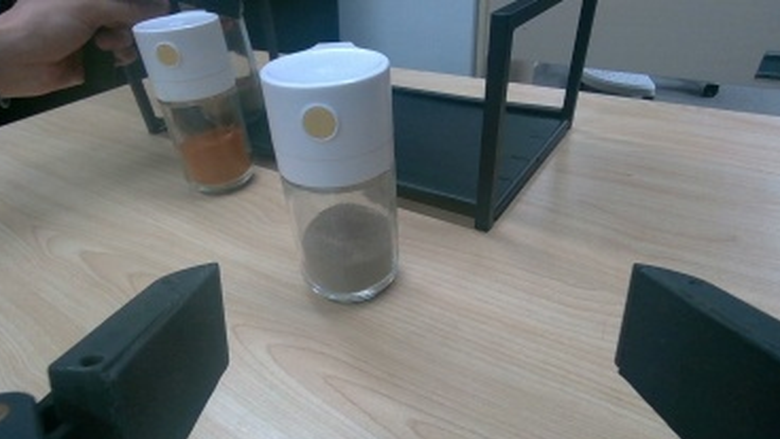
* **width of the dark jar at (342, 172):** 5.8 centimetres
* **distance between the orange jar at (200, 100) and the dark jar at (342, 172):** 19.2 centimetres
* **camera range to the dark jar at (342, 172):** 22.5 centimetres
